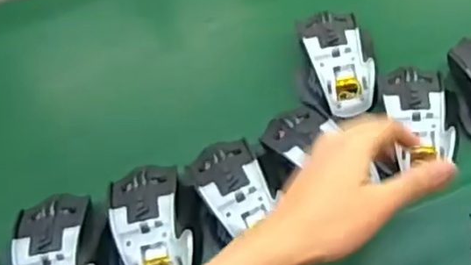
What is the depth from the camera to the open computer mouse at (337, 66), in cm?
59.6
